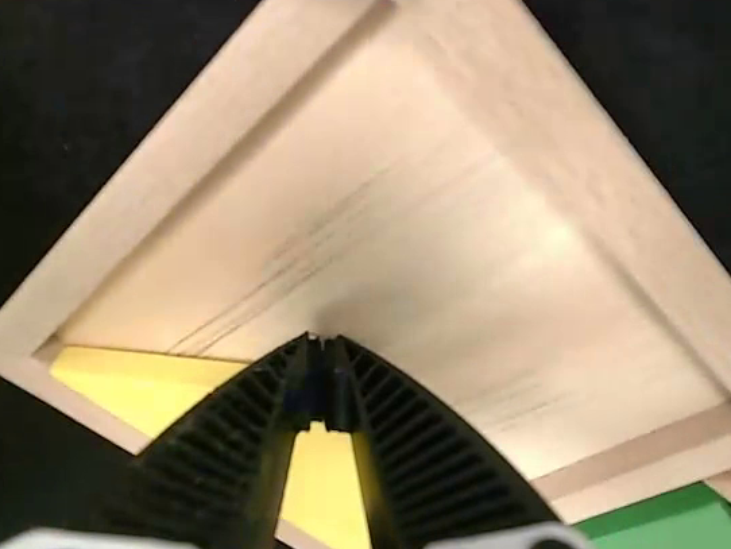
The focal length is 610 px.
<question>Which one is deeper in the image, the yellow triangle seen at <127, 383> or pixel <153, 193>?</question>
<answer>yellow triangle seen at <127, 383></answer>
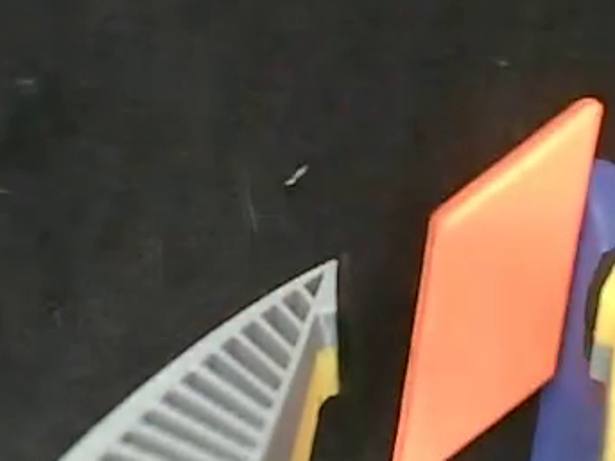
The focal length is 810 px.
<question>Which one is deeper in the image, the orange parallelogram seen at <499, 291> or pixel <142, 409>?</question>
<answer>orange parallelogram seen at <499, 291></answer>
